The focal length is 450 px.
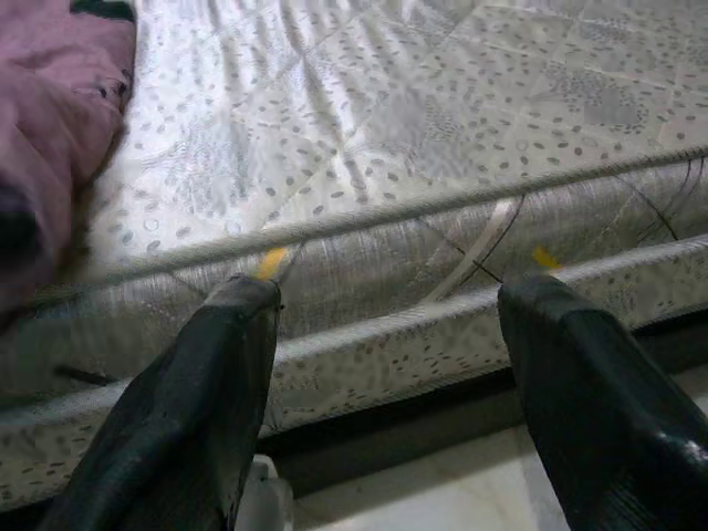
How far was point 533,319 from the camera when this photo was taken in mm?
84

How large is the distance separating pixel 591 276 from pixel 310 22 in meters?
0.351

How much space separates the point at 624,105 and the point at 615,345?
0.365 metres

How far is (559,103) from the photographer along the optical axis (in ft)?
1.172

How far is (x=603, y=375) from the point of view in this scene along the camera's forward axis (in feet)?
0.207

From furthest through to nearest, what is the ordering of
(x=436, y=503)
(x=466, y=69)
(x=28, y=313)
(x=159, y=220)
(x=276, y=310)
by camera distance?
(x=436, y=503)
(x=466, y=69)
(x=159, y=220)
(x=28, y=313)
(x=276, y=310)

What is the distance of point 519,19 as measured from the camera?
1.495ft

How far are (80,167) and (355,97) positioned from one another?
0.204 metres

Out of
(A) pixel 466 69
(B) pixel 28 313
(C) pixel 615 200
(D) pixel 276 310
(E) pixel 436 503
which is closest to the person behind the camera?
(D) pixel 276 310

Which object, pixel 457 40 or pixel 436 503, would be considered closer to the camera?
pixel 457 40

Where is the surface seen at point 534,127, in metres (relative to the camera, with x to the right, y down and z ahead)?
(0.135, -0.099, 0.336)

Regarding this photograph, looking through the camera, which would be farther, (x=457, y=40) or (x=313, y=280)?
(x=457, y=40)

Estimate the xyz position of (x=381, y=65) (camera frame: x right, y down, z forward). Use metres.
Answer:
(0.023, -0.170, 0.394)

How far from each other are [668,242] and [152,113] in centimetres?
40.1

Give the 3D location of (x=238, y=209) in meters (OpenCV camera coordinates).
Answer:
(-0.071, -0.031, 0.276)

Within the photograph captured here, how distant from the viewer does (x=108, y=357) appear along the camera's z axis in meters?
0.253

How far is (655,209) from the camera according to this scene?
1.035 feet

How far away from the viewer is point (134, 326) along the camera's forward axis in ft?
0.817

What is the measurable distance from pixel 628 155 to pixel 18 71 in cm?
40.8

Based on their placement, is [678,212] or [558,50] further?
[558,50]

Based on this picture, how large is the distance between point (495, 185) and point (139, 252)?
222 mm

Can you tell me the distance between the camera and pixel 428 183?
29.6 cm

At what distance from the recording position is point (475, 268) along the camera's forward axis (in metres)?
0.294
